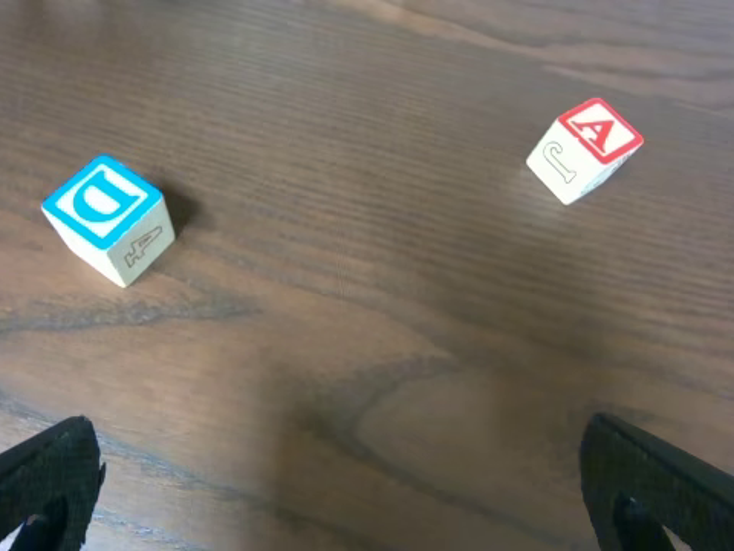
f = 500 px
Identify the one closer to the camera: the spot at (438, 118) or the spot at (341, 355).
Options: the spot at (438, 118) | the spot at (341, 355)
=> the spot at (341, 355)
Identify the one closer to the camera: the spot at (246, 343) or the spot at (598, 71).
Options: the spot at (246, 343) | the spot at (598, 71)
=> the spot at (246, 343)
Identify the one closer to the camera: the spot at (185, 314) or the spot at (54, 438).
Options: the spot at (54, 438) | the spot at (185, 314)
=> the spot at (54, 438)
